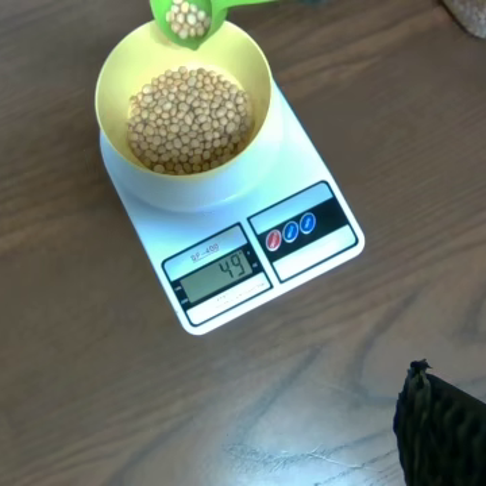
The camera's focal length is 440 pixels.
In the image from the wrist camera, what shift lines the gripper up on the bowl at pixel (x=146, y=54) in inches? 1.4 inches to the left / 2.2 inches up
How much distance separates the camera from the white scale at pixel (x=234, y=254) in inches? 13.0 inches
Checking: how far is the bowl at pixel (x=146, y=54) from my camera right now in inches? 12.5 inches
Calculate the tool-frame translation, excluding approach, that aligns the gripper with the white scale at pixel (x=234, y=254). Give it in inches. 1.1 inches to the right / 3.1 inches down
